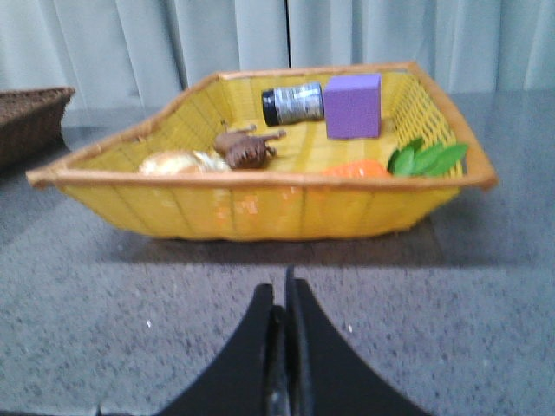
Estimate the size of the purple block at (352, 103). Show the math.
Real span ~ 7.4 cm
Edge pixels: (352, 75), (352, 137)
Span in pixels = 137 - 75 = 62 px
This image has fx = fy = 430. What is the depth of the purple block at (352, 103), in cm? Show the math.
Depth = focal length * real span / span in pixels = 430 * 7.4 / 62 = 51.3 cm
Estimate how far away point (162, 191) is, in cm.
27.0
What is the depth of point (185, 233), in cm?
30.0
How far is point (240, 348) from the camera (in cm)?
8.1
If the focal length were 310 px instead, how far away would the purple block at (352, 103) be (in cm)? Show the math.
Depth = focal length * real span / span in pixels = 310 * 7.4 / 62 = 37.0 cm
